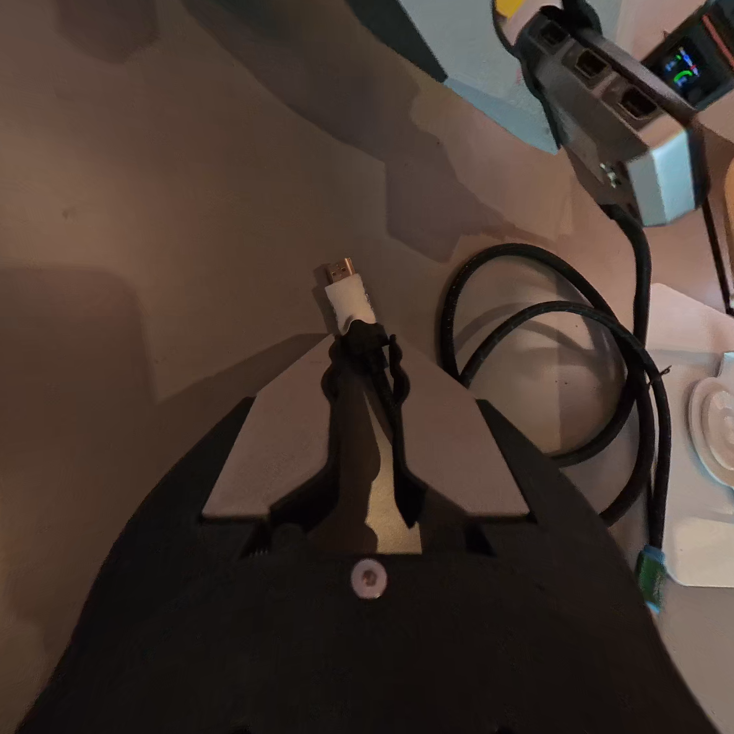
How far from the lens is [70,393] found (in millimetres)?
116

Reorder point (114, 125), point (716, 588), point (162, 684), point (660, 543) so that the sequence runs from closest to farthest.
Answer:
point (162, 684) < point (114, 125) < point (660, 543) < point (716, 588)

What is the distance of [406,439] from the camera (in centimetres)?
8.1

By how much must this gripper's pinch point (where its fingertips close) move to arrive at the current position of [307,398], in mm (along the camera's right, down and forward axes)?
(-18, 24, -59)

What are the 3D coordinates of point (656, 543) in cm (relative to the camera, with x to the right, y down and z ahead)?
(18.8, 11.4, 20.0)

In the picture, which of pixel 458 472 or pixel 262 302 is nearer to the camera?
pixel 458 472

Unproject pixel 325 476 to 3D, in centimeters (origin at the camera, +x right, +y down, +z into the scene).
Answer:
(-0.9, 2.5, 7.1)

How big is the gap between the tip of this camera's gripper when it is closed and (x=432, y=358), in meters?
0.045

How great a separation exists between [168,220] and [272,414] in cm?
11.3

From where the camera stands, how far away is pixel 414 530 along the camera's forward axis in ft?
0.501

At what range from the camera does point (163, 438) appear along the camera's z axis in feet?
0.407

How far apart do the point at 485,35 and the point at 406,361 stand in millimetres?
128

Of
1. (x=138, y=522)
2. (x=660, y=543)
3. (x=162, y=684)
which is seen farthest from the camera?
(x=660, y=543)

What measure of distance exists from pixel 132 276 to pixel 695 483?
1.245ft

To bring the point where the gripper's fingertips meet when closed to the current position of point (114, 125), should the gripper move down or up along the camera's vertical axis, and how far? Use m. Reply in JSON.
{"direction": "up", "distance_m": 0.094}

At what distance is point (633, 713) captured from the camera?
0.038m

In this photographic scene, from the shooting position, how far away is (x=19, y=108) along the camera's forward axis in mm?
126

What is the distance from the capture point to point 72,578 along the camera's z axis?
4.23 inches

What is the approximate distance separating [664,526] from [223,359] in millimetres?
299

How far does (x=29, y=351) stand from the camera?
0.114 m

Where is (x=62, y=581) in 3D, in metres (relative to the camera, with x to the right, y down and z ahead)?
(-0.105, 0.074, 0.107)

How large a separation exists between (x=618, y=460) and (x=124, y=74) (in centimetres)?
35.5

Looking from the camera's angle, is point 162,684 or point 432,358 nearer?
point 162,684

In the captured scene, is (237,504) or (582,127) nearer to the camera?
(237,504)

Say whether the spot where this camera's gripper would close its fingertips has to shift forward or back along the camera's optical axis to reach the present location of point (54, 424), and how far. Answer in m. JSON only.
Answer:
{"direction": "back", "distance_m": 0.040}

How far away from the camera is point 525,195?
227 mm

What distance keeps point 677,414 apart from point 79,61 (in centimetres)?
41.7
